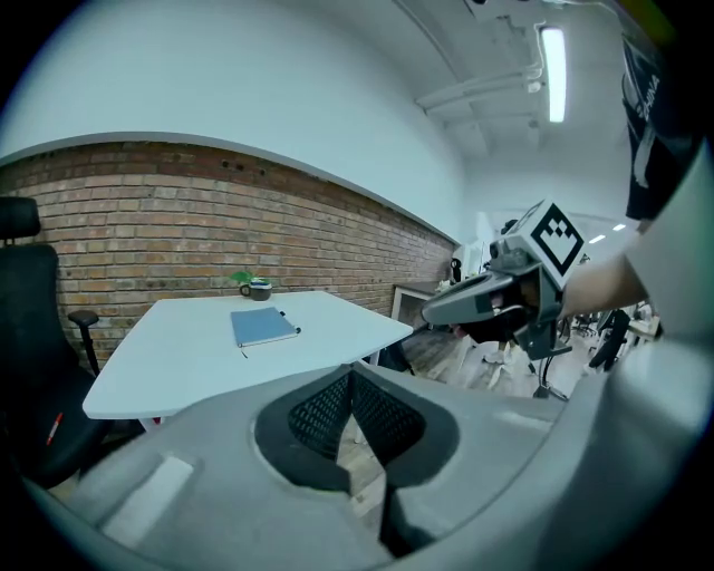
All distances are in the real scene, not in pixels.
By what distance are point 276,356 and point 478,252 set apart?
3.593 meters

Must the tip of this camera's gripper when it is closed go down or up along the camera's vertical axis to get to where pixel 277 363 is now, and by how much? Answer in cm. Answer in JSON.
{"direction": "down", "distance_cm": 10.9}

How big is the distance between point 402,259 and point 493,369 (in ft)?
5.118

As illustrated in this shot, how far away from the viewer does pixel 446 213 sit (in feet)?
6.595

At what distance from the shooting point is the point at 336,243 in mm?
1127

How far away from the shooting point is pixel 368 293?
1.425 m

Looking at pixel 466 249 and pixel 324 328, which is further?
pixel 466 249

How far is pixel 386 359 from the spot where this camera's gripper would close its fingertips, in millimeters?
1444

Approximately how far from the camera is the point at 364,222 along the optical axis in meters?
1.258

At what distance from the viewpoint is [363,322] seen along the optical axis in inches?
22.38

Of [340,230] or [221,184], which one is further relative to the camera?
[340,230]

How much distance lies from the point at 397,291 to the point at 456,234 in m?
1.667

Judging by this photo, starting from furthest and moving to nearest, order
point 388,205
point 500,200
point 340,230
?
point 500,200, point 388,205, point 340,230

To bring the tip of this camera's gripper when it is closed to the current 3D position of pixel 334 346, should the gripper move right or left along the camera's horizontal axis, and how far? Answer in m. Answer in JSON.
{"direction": "left", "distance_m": 0.053}

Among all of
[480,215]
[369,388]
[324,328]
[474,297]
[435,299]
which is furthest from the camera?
[480,215]

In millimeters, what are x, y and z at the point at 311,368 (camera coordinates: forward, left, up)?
(302, 79, -170)

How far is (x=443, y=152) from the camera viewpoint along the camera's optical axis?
177.4cm

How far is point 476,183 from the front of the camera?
235.3cm

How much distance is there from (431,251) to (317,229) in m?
1.672

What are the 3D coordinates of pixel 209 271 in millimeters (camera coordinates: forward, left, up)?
(665, 686, 48)

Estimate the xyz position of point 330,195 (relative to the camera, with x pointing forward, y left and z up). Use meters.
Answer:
(1.032, 0.143, 0.564)

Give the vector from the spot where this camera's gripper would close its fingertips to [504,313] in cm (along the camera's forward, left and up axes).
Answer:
(4.7, -17.0, 1.5)

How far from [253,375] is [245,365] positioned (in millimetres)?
35

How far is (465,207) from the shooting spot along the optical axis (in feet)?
8.407

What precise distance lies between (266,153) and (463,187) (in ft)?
10.258

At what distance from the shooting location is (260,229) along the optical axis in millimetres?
799

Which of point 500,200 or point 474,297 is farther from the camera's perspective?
point 500,200
